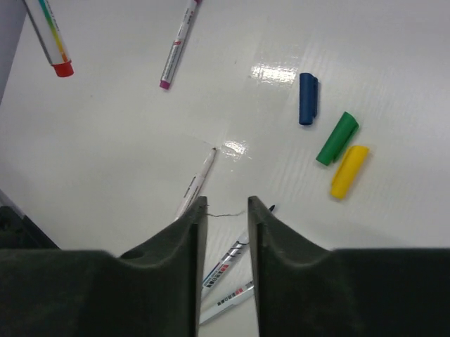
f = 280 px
Which object has the larger distance to the gripper's fingertips, the yellow cap at 355,156 or the blue cap at 308,82?
the blue cap
The green cap at 346,129: move left or right to align with the gripper?
left
